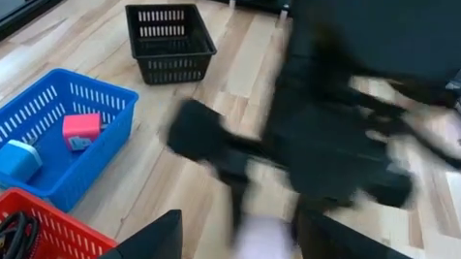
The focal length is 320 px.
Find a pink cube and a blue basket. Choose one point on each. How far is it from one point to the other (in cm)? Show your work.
Pink cube: pixel (81, 130), depth ≈ 34.1 cm
Blue basket: pixel (48, 137), depth ≈ 37.1 cm
Difference across the image ≈ 5.3 cm
Depth difference = 37.1 − 34.1 = 3.0 cm
Straight-line distance = √(difference across the image² + depth difference²) = √(5.3² + 3.0²) = 6.1 cm
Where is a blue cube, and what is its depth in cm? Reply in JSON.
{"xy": [14, 158], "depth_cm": 30.7}
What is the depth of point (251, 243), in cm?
24.8
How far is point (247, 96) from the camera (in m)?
0.461
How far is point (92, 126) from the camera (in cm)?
34.4
